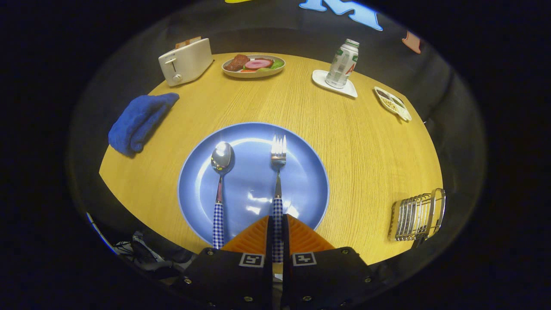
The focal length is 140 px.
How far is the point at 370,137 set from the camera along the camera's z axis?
0.852 feet

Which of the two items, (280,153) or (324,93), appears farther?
(324,93)

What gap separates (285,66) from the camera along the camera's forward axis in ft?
1.258

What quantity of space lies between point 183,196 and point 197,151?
80mm

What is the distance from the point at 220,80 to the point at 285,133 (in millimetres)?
310

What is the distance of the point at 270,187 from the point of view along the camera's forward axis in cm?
19.6

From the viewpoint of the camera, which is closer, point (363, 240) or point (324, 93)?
point (363, 240)

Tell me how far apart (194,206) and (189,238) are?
0.073 metres

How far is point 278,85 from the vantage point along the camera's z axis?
0.318m

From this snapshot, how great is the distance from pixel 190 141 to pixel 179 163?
0.055 metres

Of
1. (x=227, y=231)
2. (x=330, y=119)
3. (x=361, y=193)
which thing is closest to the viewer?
(x=227, y=231)

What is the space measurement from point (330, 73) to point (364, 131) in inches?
8.46

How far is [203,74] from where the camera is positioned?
355 millimetres

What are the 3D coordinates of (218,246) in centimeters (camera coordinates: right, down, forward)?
(-6.6, 10.8, 11.5)

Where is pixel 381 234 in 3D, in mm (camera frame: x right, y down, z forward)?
(187, 155, 170)

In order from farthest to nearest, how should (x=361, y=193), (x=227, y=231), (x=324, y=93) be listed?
(x=324, y=93), (x=361, y=193), (x=227, y=231)

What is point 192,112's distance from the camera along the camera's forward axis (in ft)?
0.876

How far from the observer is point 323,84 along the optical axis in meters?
0.327

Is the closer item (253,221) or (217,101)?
(253,221)

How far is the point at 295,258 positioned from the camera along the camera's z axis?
63 millimetres

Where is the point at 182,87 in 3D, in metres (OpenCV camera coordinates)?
(-0.314, -0.274, 0.319)

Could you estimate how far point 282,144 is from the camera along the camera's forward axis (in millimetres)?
218

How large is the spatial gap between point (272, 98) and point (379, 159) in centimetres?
27.7
